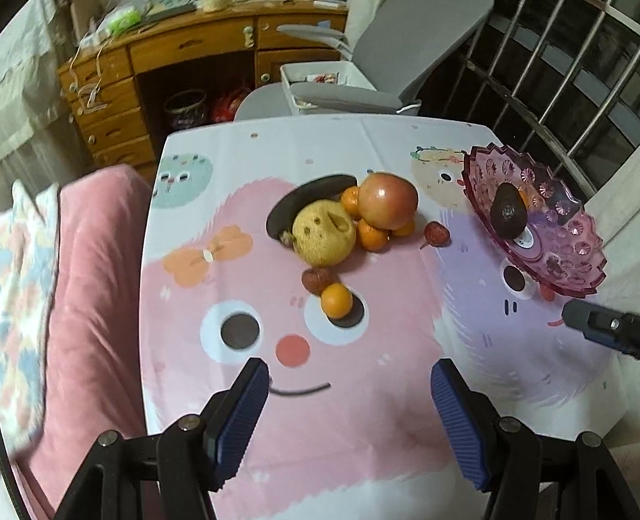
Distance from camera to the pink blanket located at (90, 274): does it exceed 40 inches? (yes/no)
no

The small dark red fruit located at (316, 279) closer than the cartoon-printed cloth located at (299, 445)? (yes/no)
no

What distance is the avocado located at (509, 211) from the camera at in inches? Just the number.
13.7

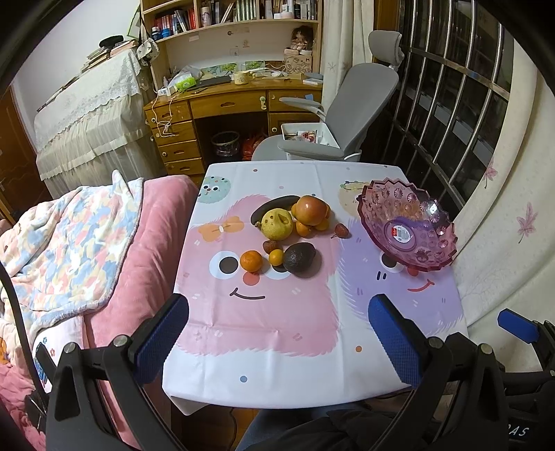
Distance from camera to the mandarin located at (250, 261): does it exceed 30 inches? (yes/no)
no

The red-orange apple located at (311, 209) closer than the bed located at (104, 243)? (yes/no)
yes

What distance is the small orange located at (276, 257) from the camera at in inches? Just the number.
16.7

